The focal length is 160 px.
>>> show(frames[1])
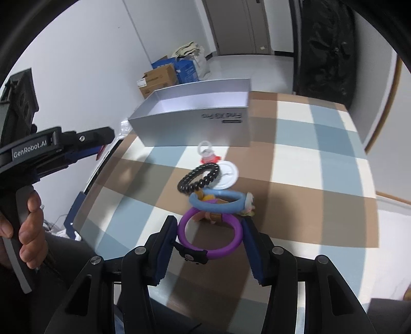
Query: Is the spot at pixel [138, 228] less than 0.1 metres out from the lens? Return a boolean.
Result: false
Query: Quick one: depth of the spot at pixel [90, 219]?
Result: 0.196 metres
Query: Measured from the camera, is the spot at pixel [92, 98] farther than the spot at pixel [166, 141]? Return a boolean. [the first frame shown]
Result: true
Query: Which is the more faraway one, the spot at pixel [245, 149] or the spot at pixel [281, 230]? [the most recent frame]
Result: the spot at pixel [245, 149]
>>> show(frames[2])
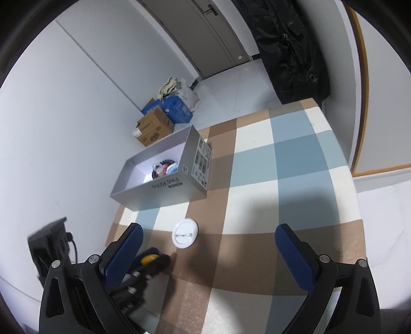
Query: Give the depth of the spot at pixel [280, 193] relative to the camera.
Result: 0.161 metres
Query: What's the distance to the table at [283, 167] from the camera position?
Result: 0.176 metres
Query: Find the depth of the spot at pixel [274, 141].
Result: 0.206 metres
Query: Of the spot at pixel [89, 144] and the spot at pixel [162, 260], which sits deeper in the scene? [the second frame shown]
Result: the spot at pixel [89, 144]
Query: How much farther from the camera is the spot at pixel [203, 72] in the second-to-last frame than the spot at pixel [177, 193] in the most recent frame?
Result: 1.122 metres
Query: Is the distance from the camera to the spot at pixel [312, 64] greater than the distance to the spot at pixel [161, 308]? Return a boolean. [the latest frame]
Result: true
